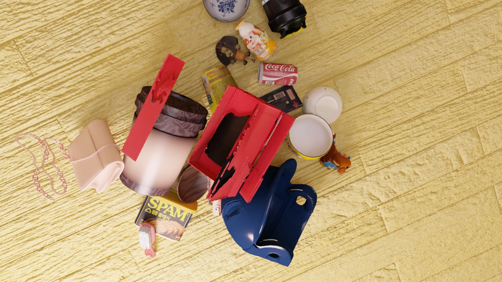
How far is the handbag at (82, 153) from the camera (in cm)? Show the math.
Endpoints: (33, 181), (124, 163)
True span ≈ 20.8 cm
Apparent span = √((124 − 33)² + (181 − 163)²) = 93 px
Focal length ≈ 360 px
Depth = focal length × true span / apparent span = 360 × 20.8 / 93 = 80.5 cm
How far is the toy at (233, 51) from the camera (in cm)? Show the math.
Endpoints: (218, 58), (255, 59)
True span ≈ 9.2 cm
Apparent span = √((255 − 218)² + (59 − 58)²) = 37 px
Depth = focal length × true span / apparent span = 360 × 9.2 / 37 = 89.5 cm
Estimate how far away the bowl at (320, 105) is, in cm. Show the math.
Endpoints: (304, 97), (341, 112)
True span ≈ 10.5 cm
Apparent span = √((341 − 304)² + (112 − 97)²) = 40 px
Depth = focal length × true span / apparent span = 360 × 10.5 / 40 = 94.5 cm
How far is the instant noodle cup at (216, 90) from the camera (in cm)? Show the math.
Endpoints: (224, 66), (212, 113)
True span ≈ 12.2 cm
Apparent span = √((224 − 212)² + (113 − 66)²) = 49 px
Depth = focal length × true span / apparent span = 360 × 12.2 / 49 = 89.6 cm
